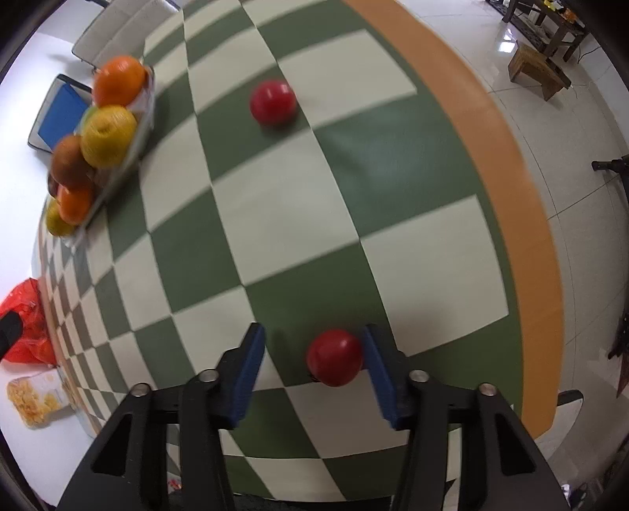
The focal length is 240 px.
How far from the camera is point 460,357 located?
11.9cm

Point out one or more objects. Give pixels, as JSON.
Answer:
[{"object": "small wooden stool", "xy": [536, 70]}]

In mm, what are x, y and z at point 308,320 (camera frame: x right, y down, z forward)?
(-3, 32, 142)

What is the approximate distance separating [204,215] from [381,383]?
0.150 metres

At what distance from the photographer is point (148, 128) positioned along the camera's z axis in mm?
157

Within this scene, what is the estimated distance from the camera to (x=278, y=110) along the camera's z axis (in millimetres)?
120

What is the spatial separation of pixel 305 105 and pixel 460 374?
0.196 m

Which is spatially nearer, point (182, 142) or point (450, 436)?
point (450, 436)

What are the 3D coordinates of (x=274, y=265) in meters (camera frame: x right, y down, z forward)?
(-0.023, 0.000, 0.145)

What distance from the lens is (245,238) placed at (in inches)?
5.86

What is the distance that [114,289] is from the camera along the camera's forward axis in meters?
0.199

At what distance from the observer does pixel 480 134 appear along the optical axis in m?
0.104

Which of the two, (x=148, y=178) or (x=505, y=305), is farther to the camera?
(x=148, y=178)

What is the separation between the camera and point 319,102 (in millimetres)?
130

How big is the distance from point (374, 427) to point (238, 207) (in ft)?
0.568

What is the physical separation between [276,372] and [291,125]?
162 millimetres

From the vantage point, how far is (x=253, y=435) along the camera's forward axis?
163 mm

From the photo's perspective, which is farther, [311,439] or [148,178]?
[148,178]
